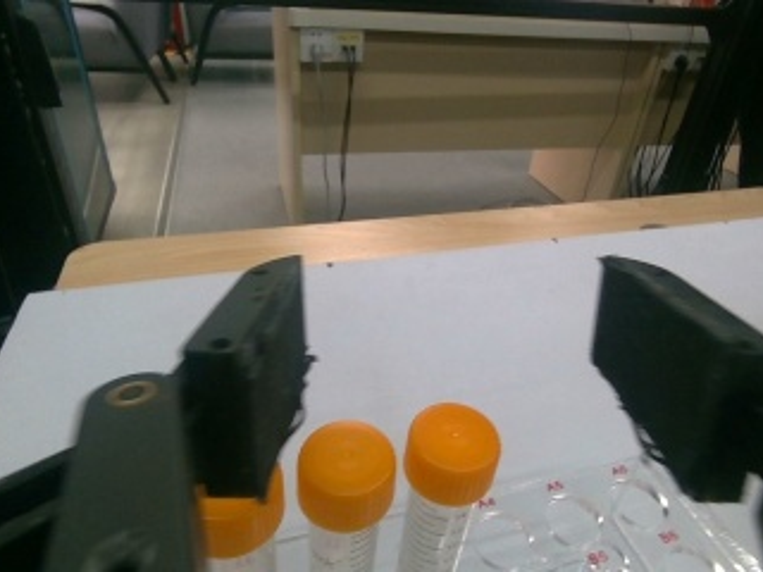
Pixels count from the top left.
Input: How far away from the viewer does the orange-capped tube at (451, 446) sit in inches? Answer in JSON.
Output: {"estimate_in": 4.4}
Input: What's the straight distance from the small orange-capped jar at (242, 520) over to the orange-capped tube at (451, 446) in inches? Answer in JSON.
Output: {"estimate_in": 1.9}
Input: open gripper how much for the orange cap at (346, 461) in inches? Answer in JSON.
Output: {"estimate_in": 0.8}
Input: Which sits in front relative to the camera, the small orange-capped jar at (242, 520) or the orange cap at (346, 461)? Answer in JSON.
Output: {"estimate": "small orange-capped jar"}
